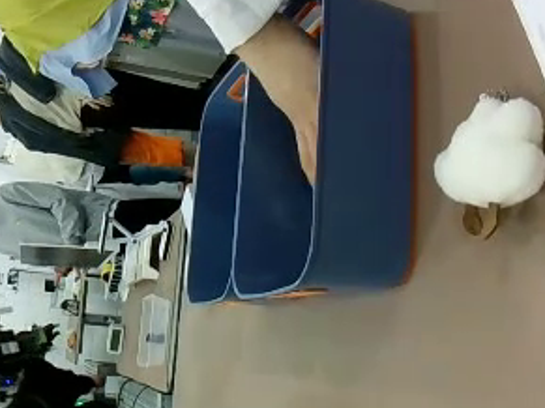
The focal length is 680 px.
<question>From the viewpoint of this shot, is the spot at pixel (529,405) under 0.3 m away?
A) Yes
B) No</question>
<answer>B</answer>
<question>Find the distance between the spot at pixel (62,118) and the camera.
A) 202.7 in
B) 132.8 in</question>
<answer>B</answer>
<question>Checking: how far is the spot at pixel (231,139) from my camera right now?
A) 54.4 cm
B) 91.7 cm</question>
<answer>B</answer>
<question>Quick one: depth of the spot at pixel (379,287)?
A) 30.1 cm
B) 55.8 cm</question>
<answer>B</answer>
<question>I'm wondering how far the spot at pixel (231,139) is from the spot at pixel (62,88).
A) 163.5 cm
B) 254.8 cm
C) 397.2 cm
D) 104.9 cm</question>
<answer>B</answer>
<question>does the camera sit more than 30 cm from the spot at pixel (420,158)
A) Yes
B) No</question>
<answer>A</answer>
